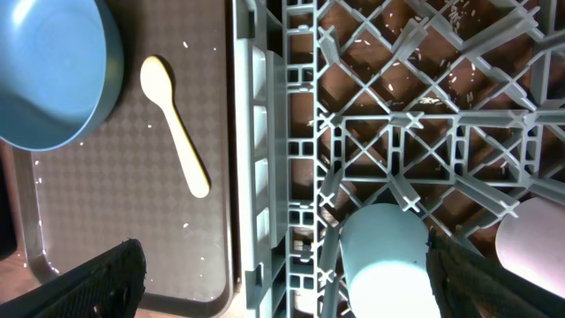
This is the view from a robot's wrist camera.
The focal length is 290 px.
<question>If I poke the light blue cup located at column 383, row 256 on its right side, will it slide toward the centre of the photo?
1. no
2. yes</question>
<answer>2.</answer>
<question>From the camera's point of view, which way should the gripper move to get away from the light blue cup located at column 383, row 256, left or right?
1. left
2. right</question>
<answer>1.</answer>
